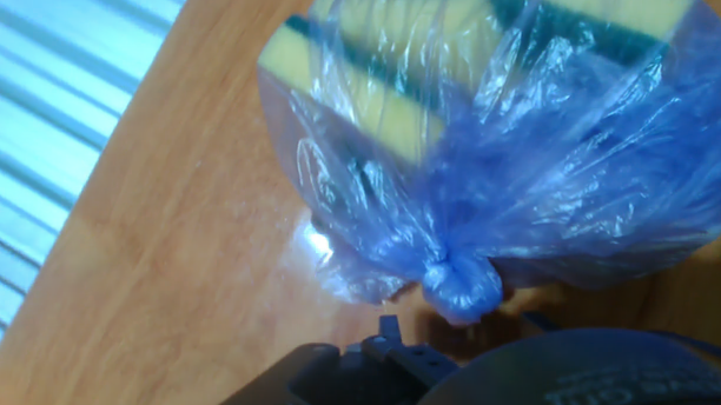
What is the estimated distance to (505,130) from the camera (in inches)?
8.04

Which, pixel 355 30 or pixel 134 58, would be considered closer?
pixel 355 30

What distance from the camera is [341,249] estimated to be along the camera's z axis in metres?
0.28

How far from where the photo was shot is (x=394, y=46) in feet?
0.71

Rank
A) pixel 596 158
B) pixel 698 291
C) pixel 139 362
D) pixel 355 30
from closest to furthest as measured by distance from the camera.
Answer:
pixel 596 158
pixel 355 30
pixel 698 291
pixel 139 362

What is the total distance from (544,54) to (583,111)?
0.085 ft

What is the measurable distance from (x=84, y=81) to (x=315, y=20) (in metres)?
0.21

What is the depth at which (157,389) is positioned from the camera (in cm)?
34.7

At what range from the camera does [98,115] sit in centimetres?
37.5

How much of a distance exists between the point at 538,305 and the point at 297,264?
15.4 cm

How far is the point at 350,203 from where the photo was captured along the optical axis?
0.26 meters

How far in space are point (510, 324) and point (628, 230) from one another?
0.14m

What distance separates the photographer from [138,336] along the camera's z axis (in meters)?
0.35

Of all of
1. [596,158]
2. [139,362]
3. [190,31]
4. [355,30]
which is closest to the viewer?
[596,158]

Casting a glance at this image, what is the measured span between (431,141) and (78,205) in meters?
0.27

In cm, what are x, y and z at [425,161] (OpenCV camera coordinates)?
(2.8, -1.7, 22.4)

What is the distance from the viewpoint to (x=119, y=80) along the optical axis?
37.6cm

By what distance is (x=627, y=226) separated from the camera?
0.21 m

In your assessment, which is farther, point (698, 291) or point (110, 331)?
point (110, 331)

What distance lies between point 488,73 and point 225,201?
0.21 metres

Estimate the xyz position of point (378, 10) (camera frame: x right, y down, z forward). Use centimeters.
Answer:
(0.8, -8.0, 22.2)

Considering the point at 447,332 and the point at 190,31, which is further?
the point at 190,31

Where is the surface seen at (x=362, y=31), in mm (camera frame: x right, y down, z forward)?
(1, -74, 229)
